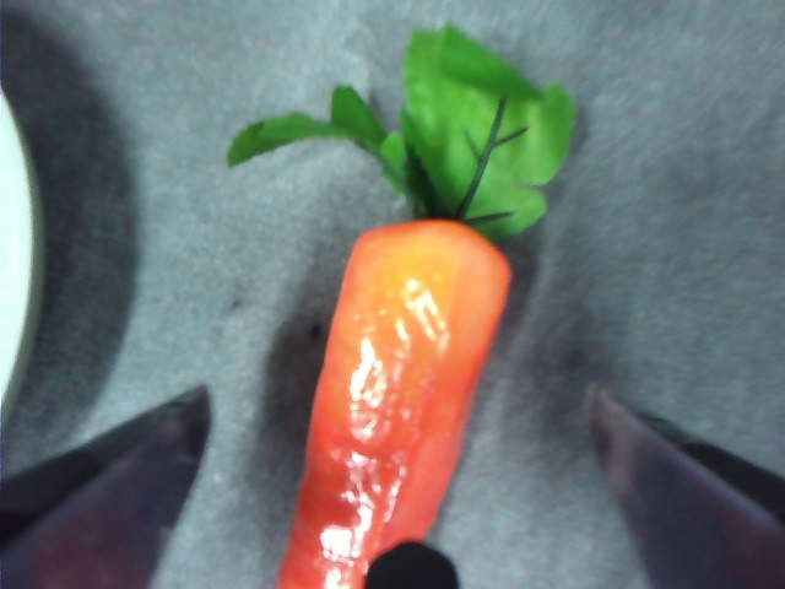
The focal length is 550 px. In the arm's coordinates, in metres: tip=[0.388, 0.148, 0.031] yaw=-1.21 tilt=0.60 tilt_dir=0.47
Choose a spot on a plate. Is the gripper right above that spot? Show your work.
Plate: pixel (20, 220)
Where the gripper would land: (401, 399)
Offset right in the image: about -0.099 m
Offset up in the image: about 0.045 m
Image right, in the arm's axes = (cos(yaw), sin(yaw)) = (cos(-1.21), sin(-1.21)) = (0.353, -0.936)
Image up, in the arm's axes = (-sin(yaw), cos(yaw)) = (0.936, 0.353)
Move = offset right * image right + offset up * image up = -0.099 * (0.353, -0.936) + 0.045 * (0.936, 0.353) = (0.007, 0.109) m
New position = tip + move = (0.388, 0.148) + (0.007, 0.109) = (0.395, 0.257) m
Length of the move = sqrt(0.007^2 + 0.109^2) = 0.109 m
Lined up (within 0.02 m)? 0.109 >= 0.02, so no
